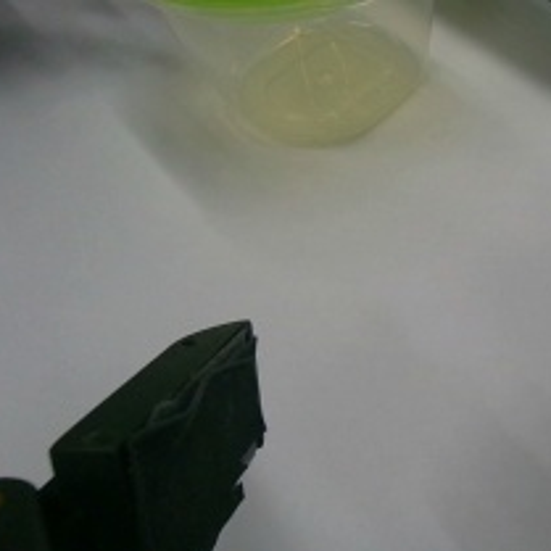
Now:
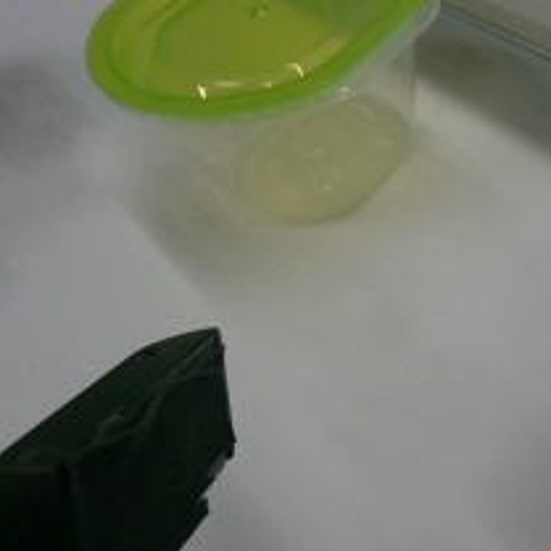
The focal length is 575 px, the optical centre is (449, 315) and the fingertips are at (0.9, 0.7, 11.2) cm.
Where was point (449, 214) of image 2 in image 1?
[458, 148]
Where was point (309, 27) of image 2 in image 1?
out of view
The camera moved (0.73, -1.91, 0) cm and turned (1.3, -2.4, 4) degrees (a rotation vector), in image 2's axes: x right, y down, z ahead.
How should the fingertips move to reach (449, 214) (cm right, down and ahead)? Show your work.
In image 1: (458, 148)
Lens distortion: small
With the camera's turn undone = (458, 148) rotated by (-1.3, 2.4, -4) degrees = (471, 161)
Parallax in y = 161 − 214 = -53 px
Pixels from centre = 161 − 315 = -154 px
Depth = (focal length × move down − pixels from centre × move ahead) / parallax = (575 × (-1.91) − (-154) × 0) / (-53) = (-1098.25 − 0) / (-53) = -1098.25 / (-53) = 20.7 cm
Right of the camera = (x − centre x) × depth / focal length = (449 − 449) × 20.7 / 575 = 0.0 cm
Down from the camera = (y − centre y) × depth / focal length = (214 − 315) × 20.7 / 575 = -3.6 cm
From the fingertips = (right, down, depth) − fingertips = (0.0, -3.6, 20.7) − (0.9, 0.7, 11.2) = (-0.9, -4.3, 9.5) cm
If I closed now, would that point be between the fingertips? no
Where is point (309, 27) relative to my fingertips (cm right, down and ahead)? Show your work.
In image 1: out of view, so can't triangulate
Depth ≈ 16.8 cm
Right of the camera = (x − centre x) × depth / focal length = (309 − 449) × 16.8 / 575 = -4.1 cm
Down from the camera = (y − centre y) × depth / focal length = (27 − 315) × 16.8 / 575 = -8.4 cm
From the fingertips = (right, down, depth) − fingertips = (-4.1, -8.4, 16.8) − (0.9, 0.7, 11.2) = (-5.0, -9.1, 5.6) cm
If I closed now, would that point be between the fingertips? no
